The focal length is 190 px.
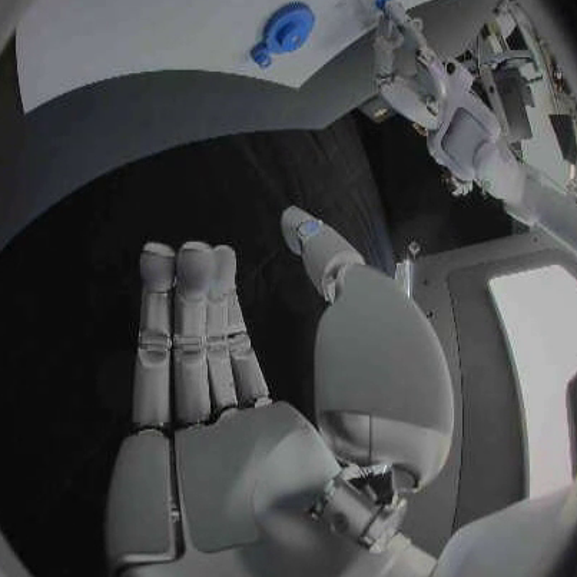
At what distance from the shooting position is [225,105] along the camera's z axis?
0.25 meters

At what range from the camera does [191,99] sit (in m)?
0.19

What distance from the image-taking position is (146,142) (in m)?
0.20

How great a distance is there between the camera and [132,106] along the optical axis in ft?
0.42

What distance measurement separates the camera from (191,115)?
0.22 meters

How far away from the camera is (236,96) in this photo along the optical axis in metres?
0.24

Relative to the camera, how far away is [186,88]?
0.16m

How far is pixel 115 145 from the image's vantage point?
5.96 inches
